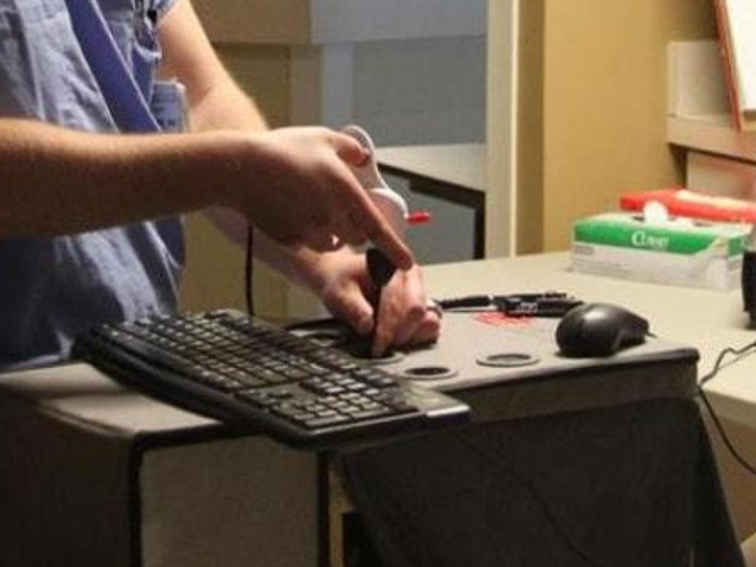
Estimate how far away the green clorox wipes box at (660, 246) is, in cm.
284.8
